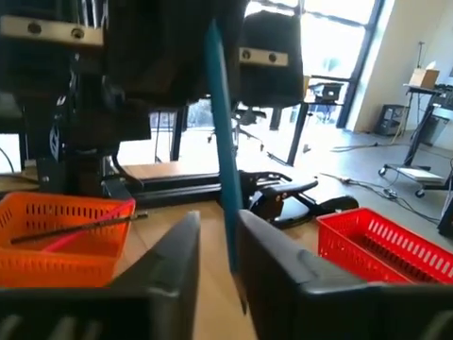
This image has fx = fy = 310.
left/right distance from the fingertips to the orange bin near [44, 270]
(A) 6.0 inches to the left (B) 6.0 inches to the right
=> A
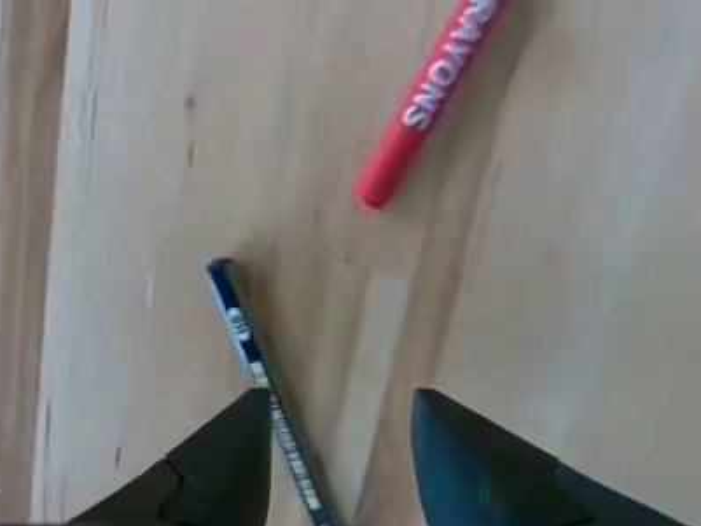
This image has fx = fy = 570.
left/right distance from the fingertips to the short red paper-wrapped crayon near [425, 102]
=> 0.7 inches to the right
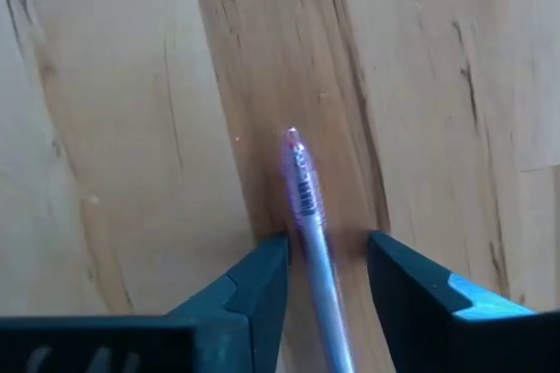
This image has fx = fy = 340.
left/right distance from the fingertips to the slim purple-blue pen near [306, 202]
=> 0.3 inches to the left
